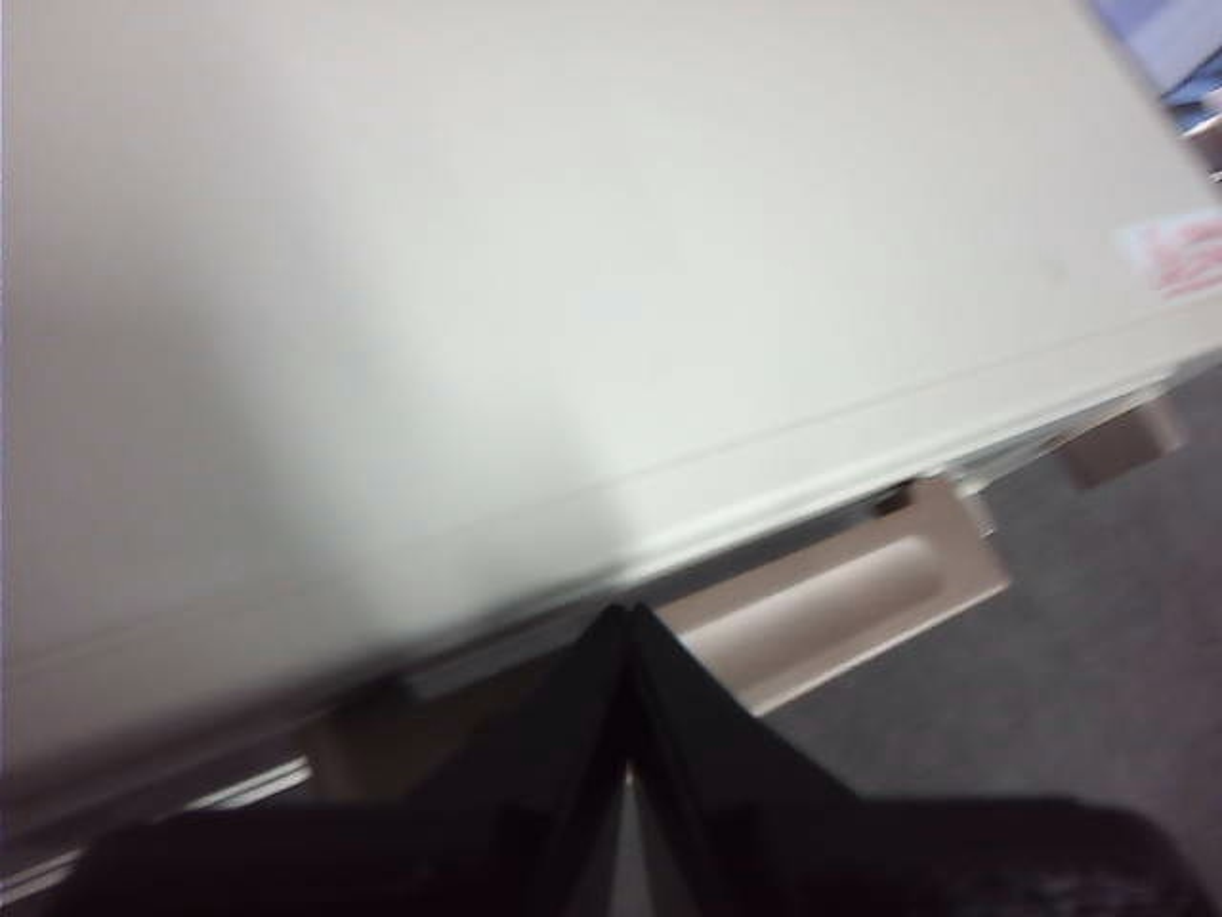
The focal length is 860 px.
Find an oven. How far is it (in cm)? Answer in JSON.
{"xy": [573, 287], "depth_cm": 14.3}
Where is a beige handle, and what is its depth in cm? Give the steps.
Location: (841, 600)
Endpoints: (812, 546), (867, 659)
Size in pixels = sqrt((867 - 812)^2 + (659 - 546)^2) = 126 px
Physical size ≈ 2.1 cm
Depth = focal length * physical size / size in pixels = 860 * 2.1 / 126 = 14.3 cm
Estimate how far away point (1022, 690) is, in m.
0.411
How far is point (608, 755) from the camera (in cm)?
10.4
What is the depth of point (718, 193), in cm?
16.4
